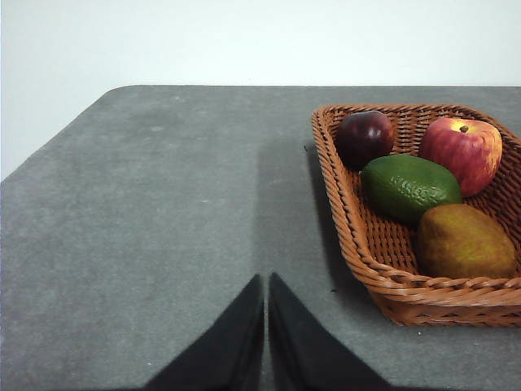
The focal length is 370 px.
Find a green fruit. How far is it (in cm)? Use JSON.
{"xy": [404, 185], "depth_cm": 30.2}
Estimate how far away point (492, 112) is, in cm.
59.1
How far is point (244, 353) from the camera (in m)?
0.081
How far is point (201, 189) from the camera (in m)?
0.392
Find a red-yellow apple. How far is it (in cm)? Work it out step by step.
Position in the image: (466, 146)
Endpoints: (434, 121), (494, 175)
Size in pixels = sqrt((494 - 434)^2 + (175 - 121)^2) = 81 px
True size ≈ 7.1 cm
Depth = focal length * true size / size in pixels = 370 * 7.1 / 81 = 32.4 cm
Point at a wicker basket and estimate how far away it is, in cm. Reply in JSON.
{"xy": [375, 242], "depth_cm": 30.4}
